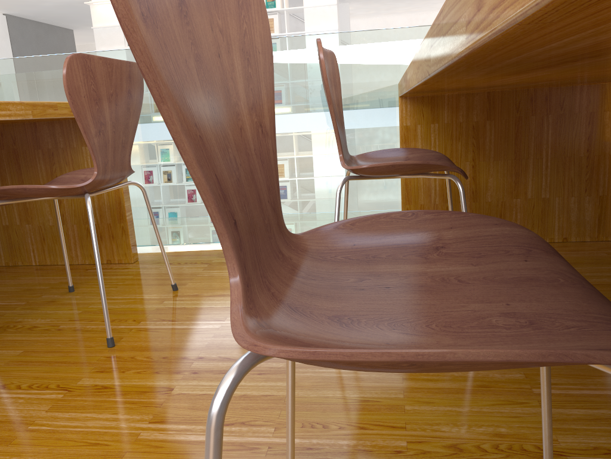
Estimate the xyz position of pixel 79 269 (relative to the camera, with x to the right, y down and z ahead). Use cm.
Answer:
(-86, 15, 201)

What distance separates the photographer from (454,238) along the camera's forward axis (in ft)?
1.97

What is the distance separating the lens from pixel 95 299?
5.44 ft

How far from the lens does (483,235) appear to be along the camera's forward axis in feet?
1.96

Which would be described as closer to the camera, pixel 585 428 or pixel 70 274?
pixel 585 428

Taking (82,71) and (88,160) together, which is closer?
(82,71)

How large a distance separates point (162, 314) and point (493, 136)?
4.20 ft

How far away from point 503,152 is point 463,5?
172 cm

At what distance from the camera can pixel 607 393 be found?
0.95 m

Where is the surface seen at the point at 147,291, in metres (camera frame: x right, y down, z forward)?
(-0.51, 0.20, 1.70)

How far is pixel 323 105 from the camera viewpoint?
1988 millimetres

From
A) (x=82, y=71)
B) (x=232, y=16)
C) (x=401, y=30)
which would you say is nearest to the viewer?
(x=232, y=16)

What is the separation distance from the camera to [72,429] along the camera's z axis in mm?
955

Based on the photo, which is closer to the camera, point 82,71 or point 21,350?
point 82,71

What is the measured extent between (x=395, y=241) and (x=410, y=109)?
140 centimetres

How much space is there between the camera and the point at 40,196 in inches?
50.8

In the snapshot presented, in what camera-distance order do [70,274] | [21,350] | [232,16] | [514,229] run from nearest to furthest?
[232,16] < [514,229] < [21,350] < [70,274]

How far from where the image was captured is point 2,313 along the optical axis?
5.19ft

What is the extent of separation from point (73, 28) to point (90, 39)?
1.55 metres

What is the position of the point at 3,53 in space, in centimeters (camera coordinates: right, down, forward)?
(-477, -278, 836)

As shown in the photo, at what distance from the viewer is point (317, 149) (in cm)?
203

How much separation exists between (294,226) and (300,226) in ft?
0.08

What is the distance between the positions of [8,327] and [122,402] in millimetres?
642
